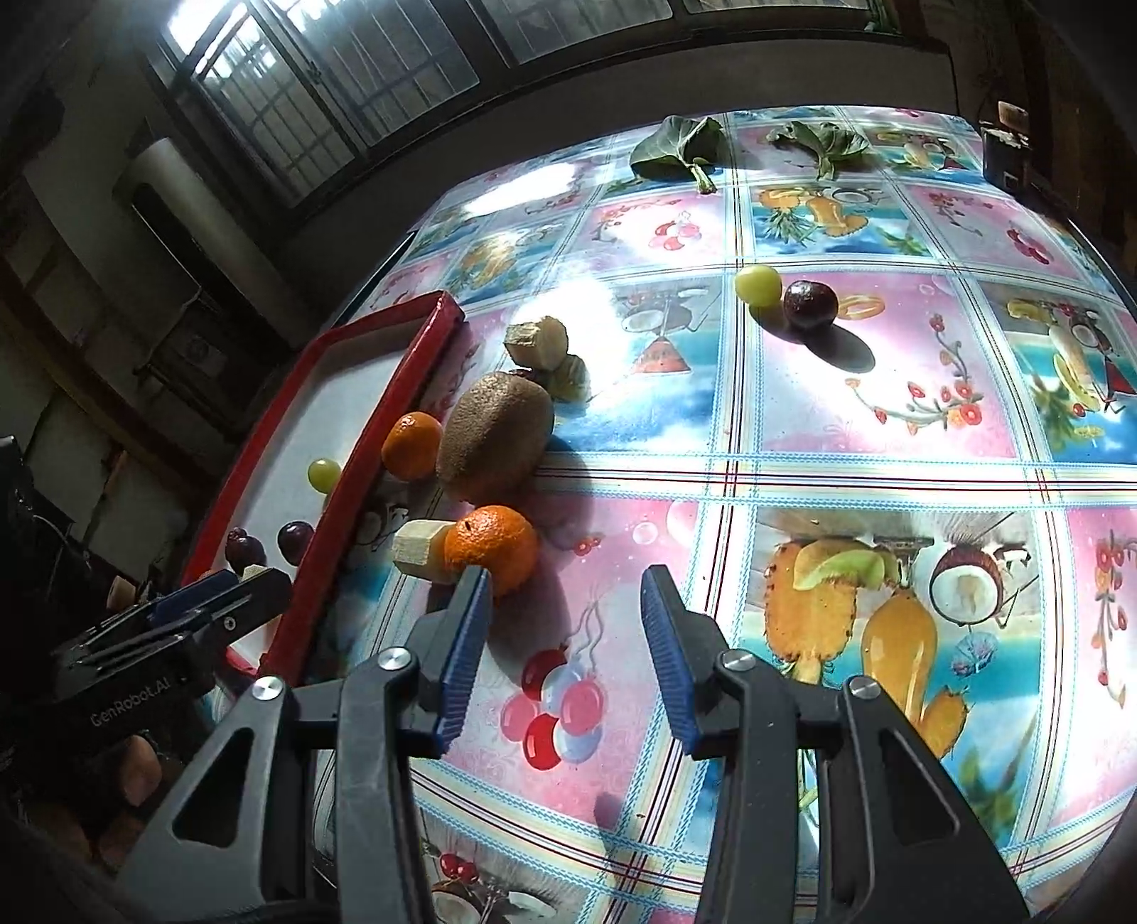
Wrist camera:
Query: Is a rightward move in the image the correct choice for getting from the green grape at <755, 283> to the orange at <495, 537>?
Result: no
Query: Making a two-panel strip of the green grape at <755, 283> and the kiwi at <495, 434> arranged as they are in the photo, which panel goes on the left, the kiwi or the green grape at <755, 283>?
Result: the kiwi
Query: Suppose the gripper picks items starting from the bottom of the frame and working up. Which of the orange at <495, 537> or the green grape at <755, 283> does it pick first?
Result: the orange
